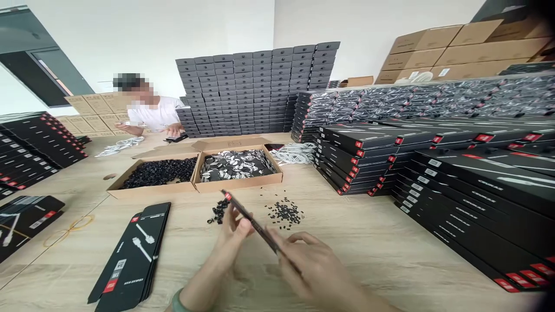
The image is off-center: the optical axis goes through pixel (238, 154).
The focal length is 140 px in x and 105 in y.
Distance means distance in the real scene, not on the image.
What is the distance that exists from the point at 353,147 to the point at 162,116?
1.36 m

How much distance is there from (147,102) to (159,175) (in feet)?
2.56

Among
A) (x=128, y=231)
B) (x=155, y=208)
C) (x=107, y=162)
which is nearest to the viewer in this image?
(x=128, y=231)

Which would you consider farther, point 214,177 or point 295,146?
point 295,146

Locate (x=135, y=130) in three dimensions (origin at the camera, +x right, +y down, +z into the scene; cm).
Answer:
(-81.2, -24.5, 108.7)

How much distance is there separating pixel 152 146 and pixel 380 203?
119.7 centimetres

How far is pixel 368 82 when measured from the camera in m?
1.98

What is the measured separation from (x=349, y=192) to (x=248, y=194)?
309 mm

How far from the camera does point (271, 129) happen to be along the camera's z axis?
0.96 m

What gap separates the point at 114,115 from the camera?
252.9cm

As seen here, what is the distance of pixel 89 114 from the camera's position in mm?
2361

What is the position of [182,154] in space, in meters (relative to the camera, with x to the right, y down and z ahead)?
(-0.306, 0.002, 0.748)

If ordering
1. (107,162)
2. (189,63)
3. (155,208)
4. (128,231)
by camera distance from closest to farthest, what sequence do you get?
(128,231) → (155,208) → (189,63) → (107,162)

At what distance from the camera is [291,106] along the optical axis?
2.717 ft

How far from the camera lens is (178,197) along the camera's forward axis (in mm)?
491

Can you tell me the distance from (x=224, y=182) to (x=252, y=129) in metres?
0.60

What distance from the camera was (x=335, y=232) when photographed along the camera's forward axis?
339 mm

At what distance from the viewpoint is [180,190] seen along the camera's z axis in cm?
50.7

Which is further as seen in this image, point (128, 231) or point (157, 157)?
point (157, 157)

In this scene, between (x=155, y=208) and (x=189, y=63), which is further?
(x=189, y=63)

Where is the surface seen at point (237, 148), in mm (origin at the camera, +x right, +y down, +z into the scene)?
(-6, -34, 710)

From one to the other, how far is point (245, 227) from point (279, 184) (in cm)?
31.1

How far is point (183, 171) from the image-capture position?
2.003ft
